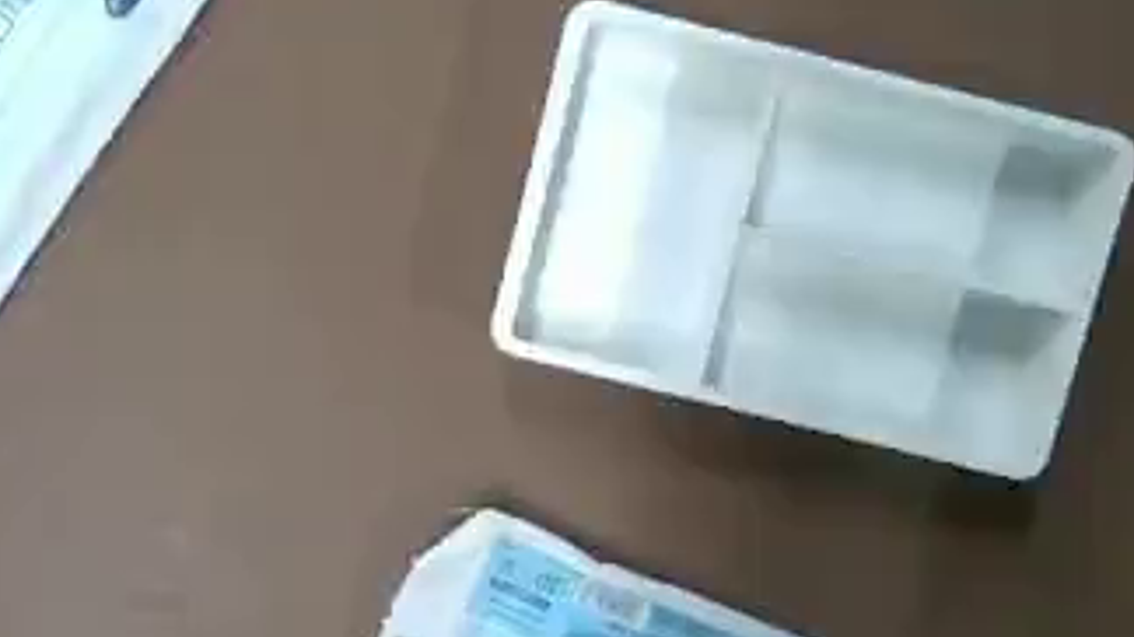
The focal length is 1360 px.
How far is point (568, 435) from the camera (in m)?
0.590
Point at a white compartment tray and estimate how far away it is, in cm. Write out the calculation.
Location: (796, 236)
Endpoints: (529, 170), (1089, 310)
Span in the image = sqrt((1089 - 529)**2 + (310 - 170)**2) = 577 px
Physical span ~ 23.7 cm
Depth = focal length * physical span / span in the image = 1360 * 23.7 / 577 = 55.9 cm
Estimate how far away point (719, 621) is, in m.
0.589
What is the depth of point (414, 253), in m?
0.581
